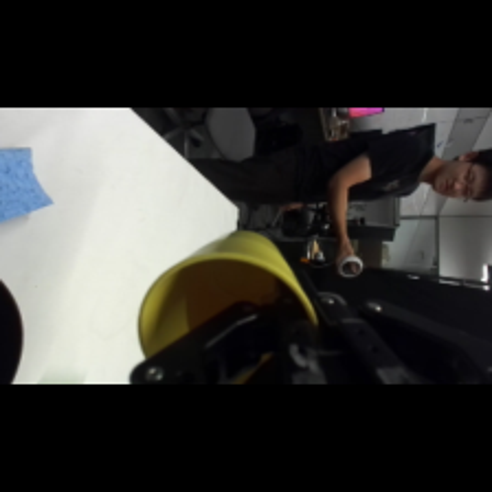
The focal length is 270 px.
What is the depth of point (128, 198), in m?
0.393
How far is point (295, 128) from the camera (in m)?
2.100
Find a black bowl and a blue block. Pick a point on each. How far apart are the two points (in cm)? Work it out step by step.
Black bowl: pixel (5, 330), depth ~ 21.9 cm
Blue block: pixel (20, 185), depth ~ 23.9 cm
Difference across the image ~ 12.5 cm
Depth difference = 23.9 - 21.9 = 2.0 cm
Straight-line distance = sqrt(difference across the image**2 + depth difference**2) = sqrt(12.5**2 + 2.0**2) = 12.7 cm
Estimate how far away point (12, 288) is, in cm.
26.9
